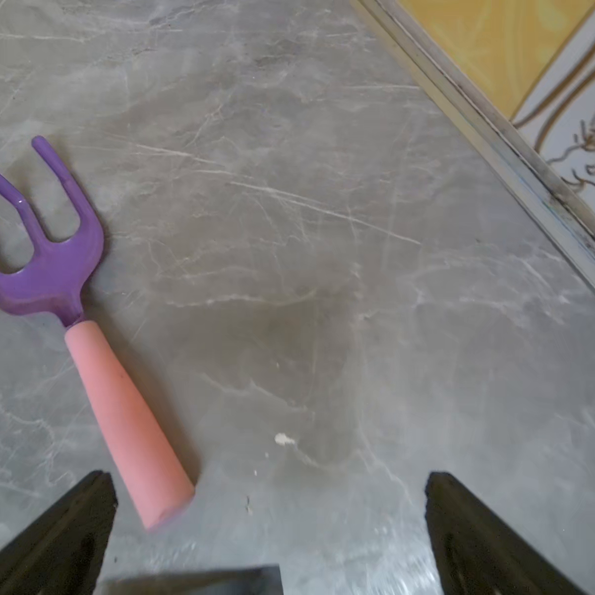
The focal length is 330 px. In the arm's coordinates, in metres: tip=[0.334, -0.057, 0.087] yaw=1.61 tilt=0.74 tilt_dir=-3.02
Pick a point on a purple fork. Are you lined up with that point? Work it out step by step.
Purple fork: at (65, 288)
Going straight down, the gripper lands at: (273, 449)
Error right in the picture: about -0.117 m
Error up in the picture: about 0.079 m
Picture right, in the arm's axes = (cos(yaw), sin(yaw)) = (cos(1.61), sin(1.61)) = (-0.039, 0.999)
Picture up, in the arm's axes = (-sin(yaw), cos(yaw)) = (-0.999, -0.039)
Move = error right * picture right + error up * picture up = -0.117 * (-0.039, 0.999) + 0.079 * (-0.999, -0.039) = (-0.074, -0.120) m
Target = tip + move = (0.334, -0.057) + (-0.074, -0.120) = (0.260, -0.177) m
Length of the move = sqrt((-0.074)^2 + (-0.120)^2) = 0.141 m
Lined up (within 0.02 m)? 0.141 >= 0.02, so no
